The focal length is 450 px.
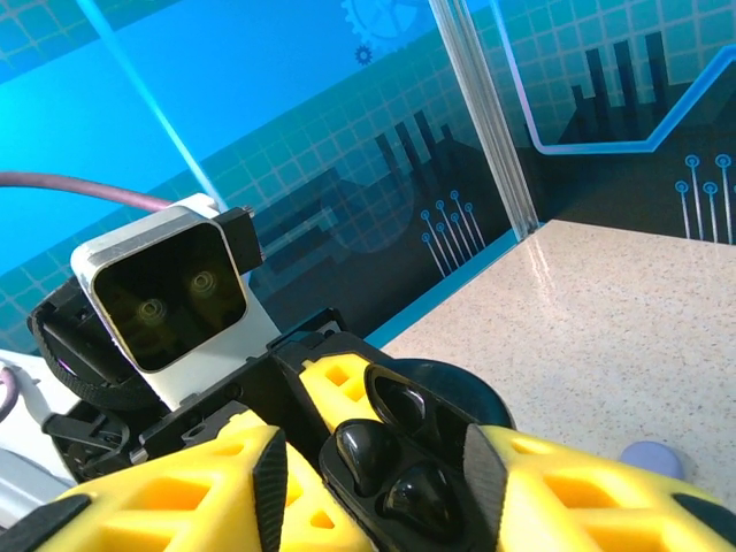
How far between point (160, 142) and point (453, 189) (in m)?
0.516

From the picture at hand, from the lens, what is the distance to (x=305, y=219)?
0.758 metres

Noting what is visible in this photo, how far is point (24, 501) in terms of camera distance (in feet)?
1.161

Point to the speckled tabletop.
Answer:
[621,322]

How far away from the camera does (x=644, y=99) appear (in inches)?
23.72

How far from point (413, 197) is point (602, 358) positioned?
43.1 centimetres

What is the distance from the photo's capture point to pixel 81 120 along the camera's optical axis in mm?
597

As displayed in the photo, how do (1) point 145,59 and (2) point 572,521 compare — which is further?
(1) point 145,59

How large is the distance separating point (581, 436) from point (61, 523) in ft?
1.694

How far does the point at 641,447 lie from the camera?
0.419 m

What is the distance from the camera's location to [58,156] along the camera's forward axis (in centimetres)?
59.4

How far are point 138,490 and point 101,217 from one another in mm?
673

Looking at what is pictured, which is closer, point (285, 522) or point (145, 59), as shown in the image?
point (285, 522)

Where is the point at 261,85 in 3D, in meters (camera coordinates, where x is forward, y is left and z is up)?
(0.684, 0.165, 0.298)

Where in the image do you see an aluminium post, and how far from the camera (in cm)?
[482, 115], 84.0 cm

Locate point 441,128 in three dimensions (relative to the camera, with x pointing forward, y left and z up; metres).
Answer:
(0.829, -0.132, 0.281)

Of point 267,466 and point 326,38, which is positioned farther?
point 326,38

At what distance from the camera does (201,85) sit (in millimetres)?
649

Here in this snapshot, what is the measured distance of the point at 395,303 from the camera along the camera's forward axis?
86.9cm
